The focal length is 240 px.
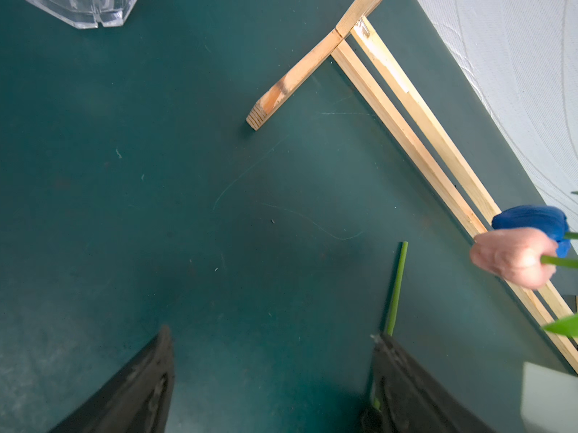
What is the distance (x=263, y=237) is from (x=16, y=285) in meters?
0.133

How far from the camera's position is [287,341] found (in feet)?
0.572

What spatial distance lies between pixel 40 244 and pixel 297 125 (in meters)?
0.187

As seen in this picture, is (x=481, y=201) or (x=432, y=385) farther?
(x=481, y=201)

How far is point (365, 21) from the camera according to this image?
218 millimetres

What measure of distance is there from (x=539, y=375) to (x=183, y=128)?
1.607 ft

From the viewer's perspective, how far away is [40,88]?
0.412ft

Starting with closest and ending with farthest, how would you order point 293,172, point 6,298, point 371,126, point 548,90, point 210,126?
point 6,298
point 210,126
point 293,172
point 371,126
point 548,90

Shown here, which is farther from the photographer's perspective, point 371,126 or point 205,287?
point 371,126

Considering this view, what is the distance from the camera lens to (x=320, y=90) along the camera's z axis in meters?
0.233

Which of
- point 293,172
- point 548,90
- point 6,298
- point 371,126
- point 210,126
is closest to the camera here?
point 6,298

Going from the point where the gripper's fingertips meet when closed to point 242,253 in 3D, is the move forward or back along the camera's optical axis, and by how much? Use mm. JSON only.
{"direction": "forward", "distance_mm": 72}

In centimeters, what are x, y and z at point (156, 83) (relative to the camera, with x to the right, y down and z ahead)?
(-9.1, -8.5, 15.8)

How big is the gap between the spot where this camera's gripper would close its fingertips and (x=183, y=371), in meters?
0.079

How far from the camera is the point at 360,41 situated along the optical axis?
226 millimetres

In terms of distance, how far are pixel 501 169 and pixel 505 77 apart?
0.135 m

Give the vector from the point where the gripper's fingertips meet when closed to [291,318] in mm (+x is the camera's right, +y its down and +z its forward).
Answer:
(7, 21, 82)

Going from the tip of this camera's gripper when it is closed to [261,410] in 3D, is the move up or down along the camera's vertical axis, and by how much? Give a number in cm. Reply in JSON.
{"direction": "down", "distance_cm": 6.8}

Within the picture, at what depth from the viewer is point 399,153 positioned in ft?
0.908

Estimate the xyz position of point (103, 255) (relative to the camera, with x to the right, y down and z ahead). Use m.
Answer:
(-0.103, 0.020, 0.129)

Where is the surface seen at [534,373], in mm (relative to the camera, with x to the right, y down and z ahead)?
(309, 186, 330)

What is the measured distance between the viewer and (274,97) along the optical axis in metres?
0.175

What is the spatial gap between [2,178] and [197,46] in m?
0.143

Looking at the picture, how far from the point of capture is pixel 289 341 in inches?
6.88

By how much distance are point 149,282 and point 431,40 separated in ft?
1.564

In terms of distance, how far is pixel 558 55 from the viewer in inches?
14.06
